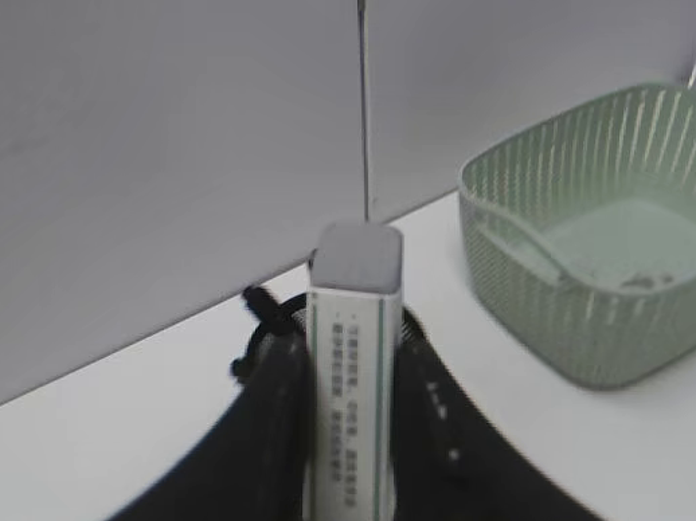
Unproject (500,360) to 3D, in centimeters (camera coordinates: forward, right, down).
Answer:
(41.1, 9.3, 6.1)

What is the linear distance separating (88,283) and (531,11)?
371mm

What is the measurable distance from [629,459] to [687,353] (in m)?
0.089

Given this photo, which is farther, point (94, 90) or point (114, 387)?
point (114, 387)

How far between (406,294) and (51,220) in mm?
230

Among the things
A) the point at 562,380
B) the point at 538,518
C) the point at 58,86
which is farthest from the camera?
the point at 562,380

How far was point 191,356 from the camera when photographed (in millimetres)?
427

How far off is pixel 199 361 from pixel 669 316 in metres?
0.272

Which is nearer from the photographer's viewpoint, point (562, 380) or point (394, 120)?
point (562, 380)

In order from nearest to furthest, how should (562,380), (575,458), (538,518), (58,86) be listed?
(538,518)
(58,86)
(575,458)
(562,380)

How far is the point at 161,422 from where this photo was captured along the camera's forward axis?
1.283ft

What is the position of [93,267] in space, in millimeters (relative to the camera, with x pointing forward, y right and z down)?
(395, -152, 4)

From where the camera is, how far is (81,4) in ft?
1.032

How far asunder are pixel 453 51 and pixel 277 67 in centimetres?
14.6

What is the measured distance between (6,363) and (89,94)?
169mm

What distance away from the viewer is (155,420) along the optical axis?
0.391 meters

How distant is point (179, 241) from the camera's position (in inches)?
16.76

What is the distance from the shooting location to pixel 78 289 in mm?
396

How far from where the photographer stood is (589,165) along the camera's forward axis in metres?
0.507

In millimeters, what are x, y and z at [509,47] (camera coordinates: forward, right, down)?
(504, 125, -165)

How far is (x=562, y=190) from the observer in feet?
1.656

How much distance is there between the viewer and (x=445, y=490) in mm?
75

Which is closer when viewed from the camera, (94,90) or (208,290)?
(94,90)
